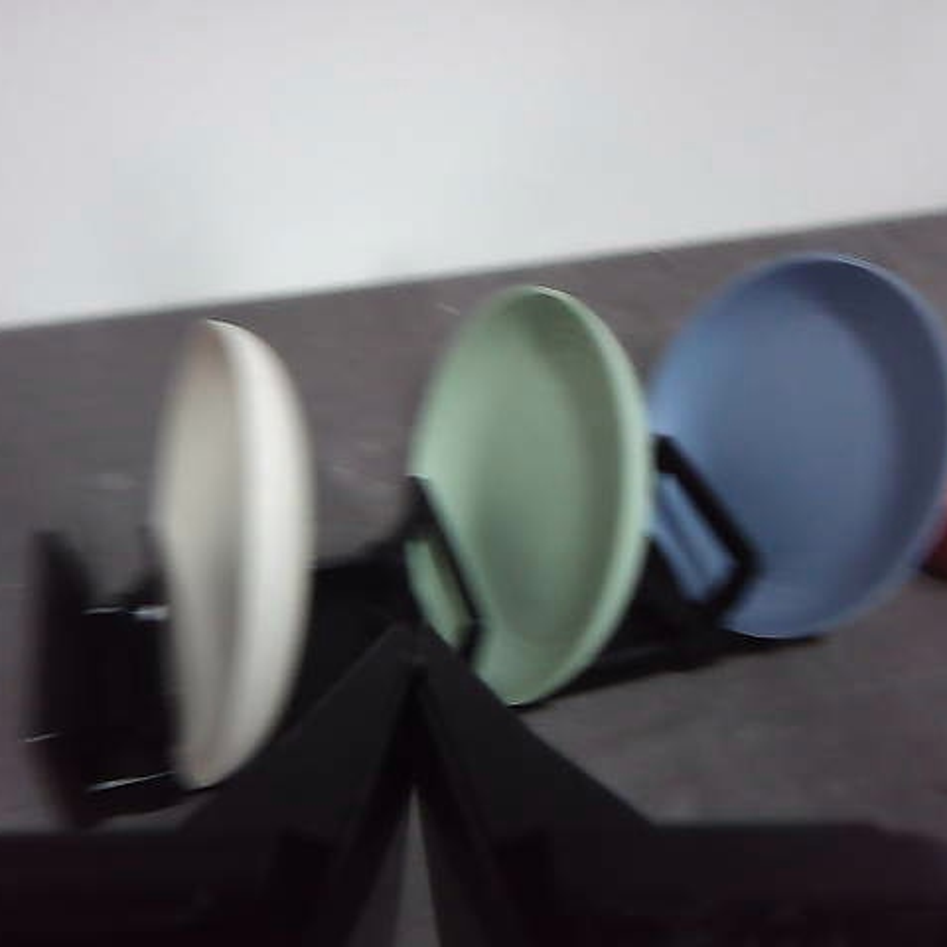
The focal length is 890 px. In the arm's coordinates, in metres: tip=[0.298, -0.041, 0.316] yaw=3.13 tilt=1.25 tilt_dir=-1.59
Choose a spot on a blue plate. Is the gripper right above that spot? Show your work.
Blue plate: pixel (811, 389)
Where the gripper would land: below the image
Gap right in the image: about 0.220 m
Gap up in the image: about 0.334 m
Image right, in the arm's axes = (cos(yaw), sin(yaw)) = (cos(3.13), sin(3.13)) = (-1.000, 0.012)
Image up, in the arm's axes = (-sin(yaw), cos(yaw)) = (-0.012, -1.000)
Move = gap right * image right + gap up * image up = 0.220 * (-1.000, 0.012) + 0.334 * (-0.012, -1.000) = (-0.224, -0.331) m
Target = tip + move = (0.298, -0.041) + (-0.224, -0.331) = (0.074, -0.372) m
Length of the move = sqrt((-0.224)^2 + (-0.331)^2) = 0.400 m
Lined up (within 0.02 m)? 0.400 >= 0.02, so no
